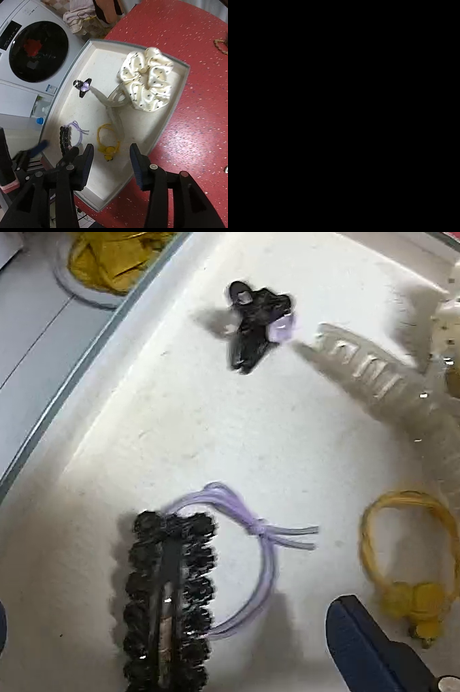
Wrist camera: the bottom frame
Point (x=25, y=645) and point (x=449, y=416) differ in depth, and the closer of them is point (x=25, y=645).
From where the picture was taken, point (x=143, y=479) is about 16 cm away.
The front-to-back separation from point (x=203, y=565) back to point (x=190, y=328) is 5 cm.
The picture puts point (x=135, y=481) at a depth of 16 cm.
distance from point (x=190, y=328) to point (x=142, y=467) is roughly 7 cm
